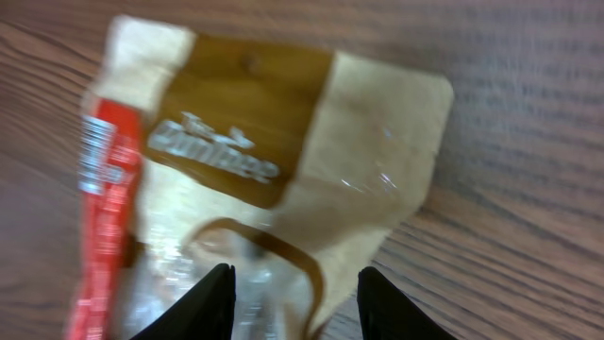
viewer distance to the beige snack pouch located at column 293, row 133: 115 millimetres
lateral and vertical TCP move to the beige snack pouch located at column 293, row 133: 2 millimetres left, 35 millimetres up
